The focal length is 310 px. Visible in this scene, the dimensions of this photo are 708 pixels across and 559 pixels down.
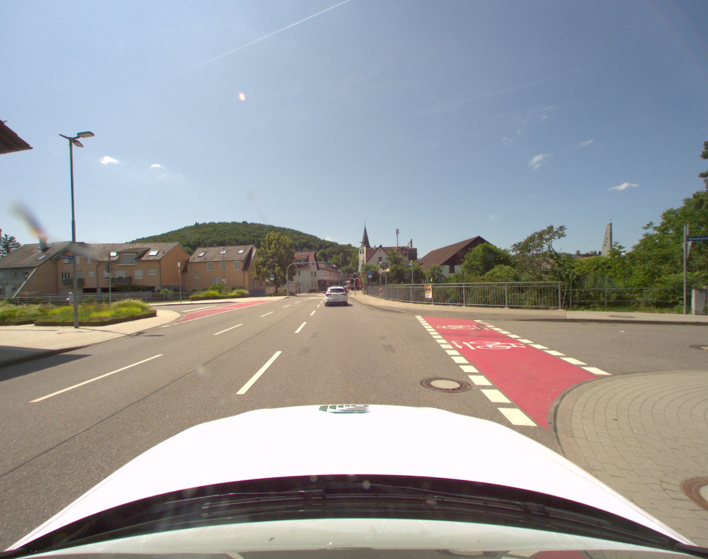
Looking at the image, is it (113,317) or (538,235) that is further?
(538,235)

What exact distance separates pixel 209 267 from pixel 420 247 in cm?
4547

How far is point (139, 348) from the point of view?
8.24 meters

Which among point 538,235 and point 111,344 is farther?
point 538,235

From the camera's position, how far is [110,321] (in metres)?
13.7

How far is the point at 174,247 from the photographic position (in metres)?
53.4

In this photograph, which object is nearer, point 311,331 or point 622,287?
point 311,331

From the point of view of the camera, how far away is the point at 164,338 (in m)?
9.88

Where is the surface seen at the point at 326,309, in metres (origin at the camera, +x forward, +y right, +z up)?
(20.47, -1.95, -1.96)

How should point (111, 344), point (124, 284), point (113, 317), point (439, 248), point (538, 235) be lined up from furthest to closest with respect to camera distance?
point (439, 248), point (124, 284), point (538, 235), point (113, 317), point (111, 344)

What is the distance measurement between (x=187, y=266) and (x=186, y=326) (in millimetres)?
48136

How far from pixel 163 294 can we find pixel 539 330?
1980 inches

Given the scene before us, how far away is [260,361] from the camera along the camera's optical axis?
20.8ft

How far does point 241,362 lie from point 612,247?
17838mm

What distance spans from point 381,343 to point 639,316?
1070cm

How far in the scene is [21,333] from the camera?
11.2m

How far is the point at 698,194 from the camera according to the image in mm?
15255

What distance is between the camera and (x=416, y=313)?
1557 cm

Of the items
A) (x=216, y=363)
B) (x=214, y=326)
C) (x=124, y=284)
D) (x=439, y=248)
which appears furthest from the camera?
(x=439, y=248)

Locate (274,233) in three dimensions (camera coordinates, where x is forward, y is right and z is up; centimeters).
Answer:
(5360, -1429, 806)

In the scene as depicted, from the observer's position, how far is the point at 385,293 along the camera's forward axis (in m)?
28.9

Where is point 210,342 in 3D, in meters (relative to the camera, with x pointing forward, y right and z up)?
(8.68, -4.22, -1.80)

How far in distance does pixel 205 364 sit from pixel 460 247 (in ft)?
188
